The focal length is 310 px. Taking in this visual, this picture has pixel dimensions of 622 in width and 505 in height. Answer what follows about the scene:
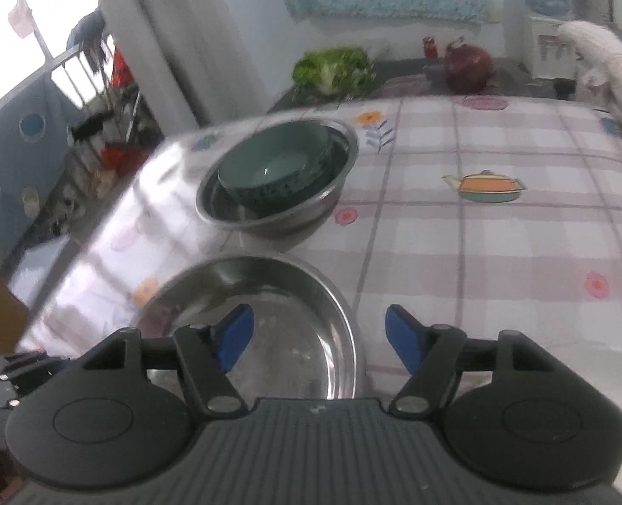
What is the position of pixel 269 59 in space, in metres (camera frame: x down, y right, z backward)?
(-1.120, -0.252, -1.614)

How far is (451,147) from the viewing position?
0.307m

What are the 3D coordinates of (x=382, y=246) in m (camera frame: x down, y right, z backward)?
(-0.005, 0.058, -0.255)

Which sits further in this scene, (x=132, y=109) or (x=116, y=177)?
(x=116, y=177)

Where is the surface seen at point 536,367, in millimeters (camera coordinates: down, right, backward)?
(33, 62, -68)

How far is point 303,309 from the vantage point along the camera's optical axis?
0.754 ft

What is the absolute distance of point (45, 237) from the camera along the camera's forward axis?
1.728 m

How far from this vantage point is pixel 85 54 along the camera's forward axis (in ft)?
5.556

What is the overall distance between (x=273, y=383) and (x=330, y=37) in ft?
6.981

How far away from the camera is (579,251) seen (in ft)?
0.604

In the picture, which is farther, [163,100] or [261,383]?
[163,100]

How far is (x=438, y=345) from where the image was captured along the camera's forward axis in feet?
0.271

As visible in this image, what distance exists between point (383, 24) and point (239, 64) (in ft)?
2.995

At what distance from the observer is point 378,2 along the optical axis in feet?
4.671

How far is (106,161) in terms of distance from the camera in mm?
1830

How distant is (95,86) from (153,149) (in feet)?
2.735

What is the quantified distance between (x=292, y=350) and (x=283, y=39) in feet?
6.652

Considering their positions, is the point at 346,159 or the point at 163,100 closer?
the point at 346,159

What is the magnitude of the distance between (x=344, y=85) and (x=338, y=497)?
2.037 ft

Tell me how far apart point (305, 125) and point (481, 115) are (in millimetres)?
222

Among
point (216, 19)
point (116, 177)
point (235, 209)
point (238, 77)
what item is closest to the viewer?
point (235, 209)

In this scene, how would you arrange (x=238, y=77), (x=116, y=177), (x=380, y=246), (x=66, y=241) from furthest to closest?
(x=116, y=177)
(x=238, y=77)
(x=66, y=241)
(x=380, y=246)

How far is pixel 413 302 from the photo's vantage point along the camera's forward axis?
0.215 meters
